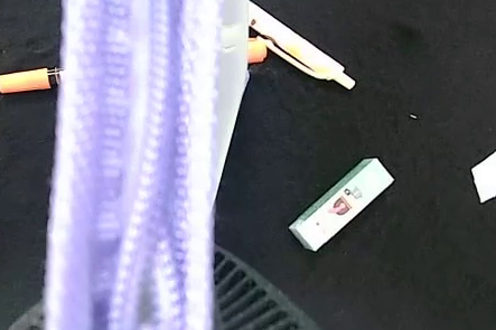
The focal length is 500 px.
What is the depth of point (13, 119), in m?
0.27
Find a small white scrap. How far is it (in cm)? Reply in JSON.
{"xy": [492, 173], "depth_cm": 29.8}
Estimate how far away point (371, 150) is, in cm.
29.1
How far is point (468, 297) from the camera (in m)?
0.30
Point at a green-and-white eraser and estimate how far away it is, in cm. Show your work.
Pixel: (335, 209)
Opposite edges: (300, 240), (383, 166)
Apparent size = sqrt((383 - 300)**2 + (240 - 166)**2) = 111 px
Real size ~ 6.2 cm
Distance from the camera = focal length * real size / apparent size = 500 * 6.2 / 111 = 27.9 cm
